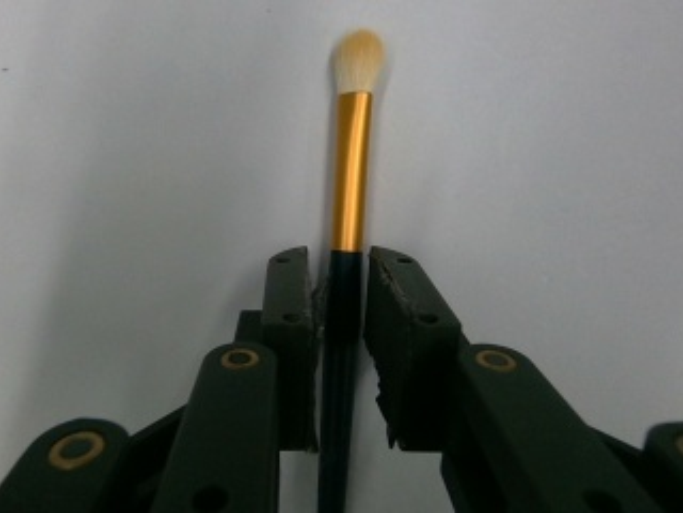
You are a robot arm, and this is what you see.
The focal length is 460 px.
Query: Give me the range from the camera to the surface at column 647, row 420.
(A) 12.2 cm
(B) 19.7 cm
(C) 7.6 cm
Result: A
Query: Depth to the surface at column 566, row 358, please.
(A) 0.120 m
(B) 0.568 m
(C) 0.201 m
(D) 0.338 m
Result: A
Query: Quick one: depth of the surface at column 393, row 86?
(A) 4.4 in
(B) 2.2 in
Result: A
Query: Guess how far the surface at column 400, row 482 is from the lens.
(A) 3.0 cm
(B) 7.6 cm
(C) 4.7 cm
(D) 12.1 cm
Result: D
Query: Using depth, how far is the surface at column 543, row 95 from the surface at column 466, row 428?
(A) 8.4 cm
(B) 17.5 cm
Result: A
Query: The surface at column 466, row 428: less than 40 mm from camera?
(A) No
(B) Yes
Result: A
